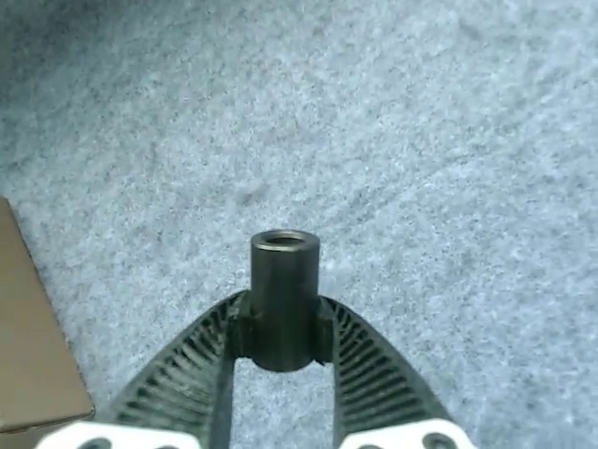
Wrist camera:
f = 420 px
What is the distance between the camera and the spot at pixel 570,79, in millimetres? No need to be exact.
The spot at pixel 570,79 sits 174 millimeters from the camera.
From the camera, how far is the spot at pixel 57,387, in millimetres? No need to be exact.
Along the camera's viewing axis, the spot at pixel 57,387 is 194 millimeters out.
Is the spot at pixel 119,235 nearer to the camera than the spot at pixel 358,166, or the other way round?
Checking the spot at pixel 358,166 against the spot at pixel 119,235, the one with less depth is the spot at pixel 358,166.
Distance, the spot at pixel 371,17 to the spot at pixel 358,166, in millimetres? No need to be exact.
From the spot at pixel 371,17 to the spot at pixel 358,166 it is 79 millimeters.
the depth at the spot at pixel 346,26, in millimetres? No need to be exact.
The z-distance from the camera to the spot at pixel 346,26 is 213 millimeters.
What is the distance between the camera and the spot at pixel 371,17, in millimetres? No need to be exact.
The spot at pixel 371,17 sits 210 millimeters from the camera.
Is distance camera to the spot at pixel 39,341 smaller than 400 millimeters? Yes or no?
yes
